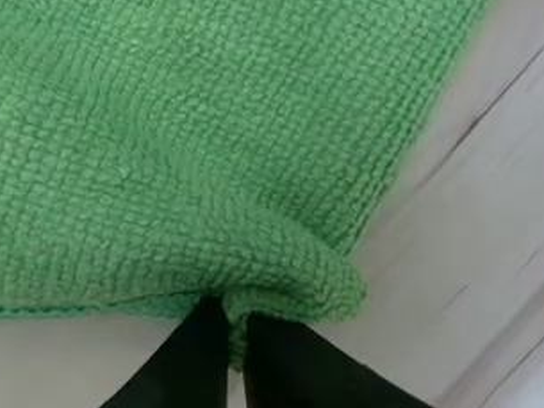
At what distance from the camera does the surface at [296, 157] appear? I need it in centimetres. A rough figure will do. It's roughly 10 cm from the lens.
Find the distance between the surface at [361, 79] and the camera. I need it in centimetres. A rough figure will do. Around 10 cm.
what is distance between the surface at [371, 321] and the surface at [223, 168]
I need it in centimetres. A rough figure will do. Around 4 cm.
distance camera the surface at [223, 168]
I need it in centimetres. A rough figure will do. 10 cm.
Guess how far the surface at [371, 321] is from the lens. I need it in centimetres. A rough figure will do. 10 cm from the camera.
